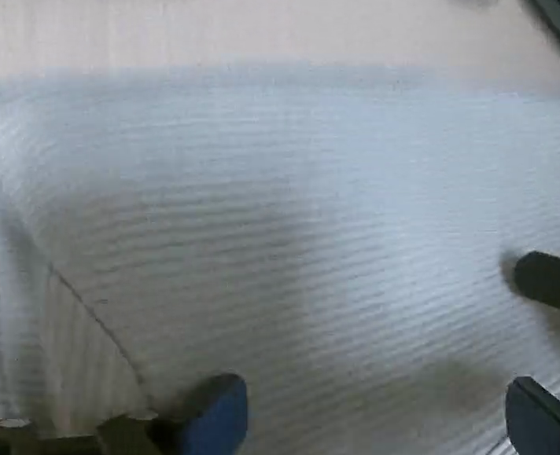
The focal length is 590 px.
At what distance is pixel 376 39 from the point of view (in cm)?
34.4

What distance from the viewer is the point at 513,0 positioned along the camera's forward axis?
46.4cm

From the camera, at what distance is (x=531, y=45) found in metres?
0.43

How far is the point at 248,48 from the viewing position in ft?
0.97

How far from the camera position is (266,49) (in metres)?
0.30

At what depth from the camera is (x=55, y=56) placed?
0.25 metres
